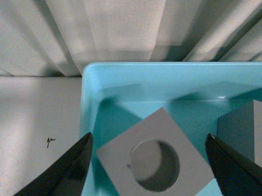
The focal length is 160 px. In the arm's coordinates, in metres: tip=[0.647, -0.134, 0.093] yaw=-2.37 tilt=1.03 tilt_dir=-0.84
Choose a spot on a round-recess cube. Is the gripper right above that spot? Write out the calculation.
Round-recess cube: at (164, 126)
Spot straight below the gripper: (131, 156)
Offset right in the image: about 0.035 m
Offset up in the image: about 0.033 m
Image right, in the arm's axes = (cos(yaw), sin(yaw)) = (cos(-2.37), sin(-2.37)) = (-0.717, -0.697)
Image up, in the arm's axes = (-sin(yaw), cos(yaw)) = (0.697, -0.717)
Move = offset right * image right + offset up * image up = 0.035 * (-0.717, -0.697) + 0.033 * (0.697, -0.717) = (-0.002, -0.048) m
Target = tip + move = (0.647, -0.134) + (-0.002, -0.048) = (0.645, -0.182) m
Distance to move = sqrt((-0.002)^2 + (-0.048)^2) = 0.048 m
Lined up (within 0.02 m)? 0.048 >= 0.02, so no
